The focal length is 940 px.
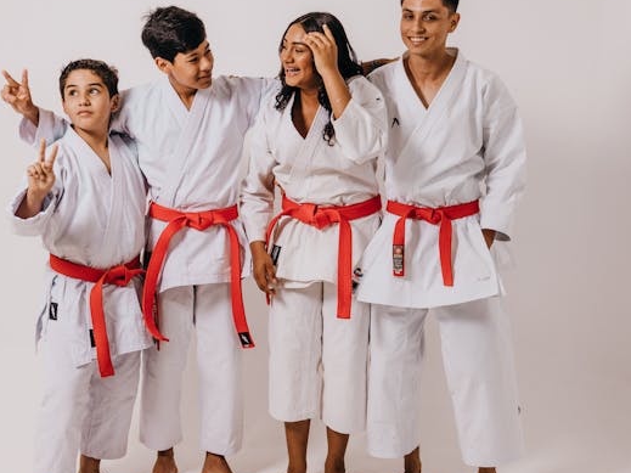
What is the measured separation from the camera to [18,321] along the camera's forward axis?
4.10 m

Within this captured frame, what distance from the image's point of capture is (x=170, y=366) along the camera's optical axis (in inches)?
124

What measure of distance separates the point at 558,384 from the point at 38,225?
240cm

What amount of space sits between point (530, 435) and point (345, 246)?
126cm

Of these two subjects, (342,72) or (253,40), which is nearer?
(342,72)

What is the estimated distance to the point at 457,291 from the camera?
9.42 ft

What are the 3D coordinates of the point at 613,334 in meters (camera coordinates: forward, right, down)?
(4.19, 1.31, 0.43)

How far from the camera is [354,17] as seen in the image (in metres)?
3.92

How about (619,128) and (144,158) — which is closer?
(144,158)

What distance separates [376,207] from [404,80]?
43 cm

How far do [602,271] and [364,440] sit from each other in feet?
4.64

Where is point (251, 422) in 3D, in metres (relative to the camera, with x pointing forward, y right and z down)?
(3.77, -0.26, 0.75)

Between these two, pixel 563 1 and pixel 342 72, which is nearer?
pixel 342 72

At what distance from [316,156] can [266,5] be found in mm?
1231

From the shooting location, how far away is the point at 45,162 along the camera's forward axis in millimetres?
2695

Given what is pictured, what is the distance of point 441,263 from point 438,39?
667mm

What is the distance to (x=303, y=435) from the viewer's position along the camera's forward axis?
3.15 metres

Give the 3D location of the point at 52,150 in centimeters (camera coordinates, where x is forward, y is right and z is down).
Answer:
(270, -76, -25)

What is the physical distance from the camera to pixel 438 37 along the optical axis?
9.16ft

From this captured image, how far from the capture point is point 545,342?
14.3 feet

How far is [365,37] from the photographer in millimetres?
3900
